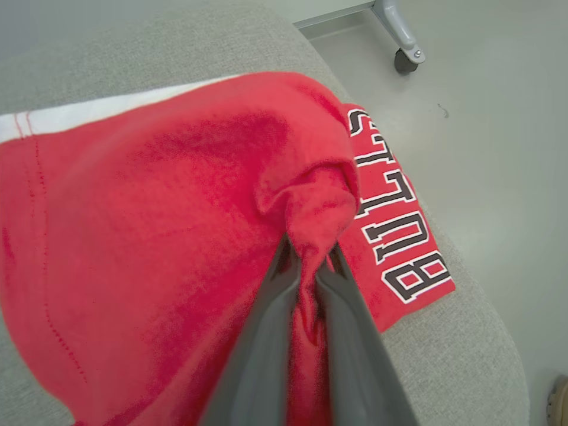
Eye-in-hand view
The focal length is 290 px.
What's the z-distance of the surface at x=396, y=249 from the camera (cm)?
21.9 centimetres
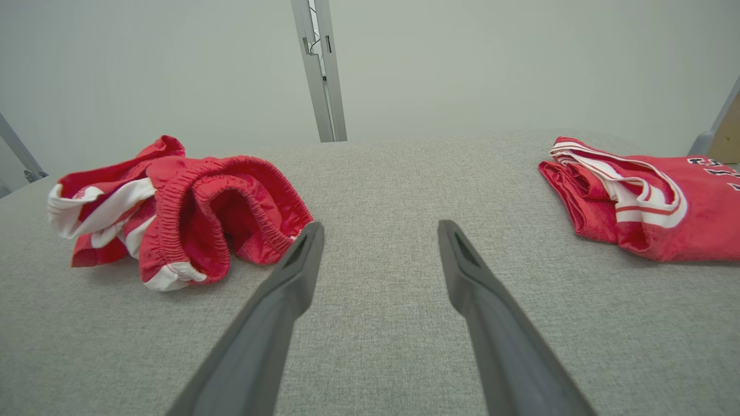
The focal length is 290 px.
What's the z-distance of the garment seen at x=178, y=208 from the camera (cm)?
19.1 centimetres
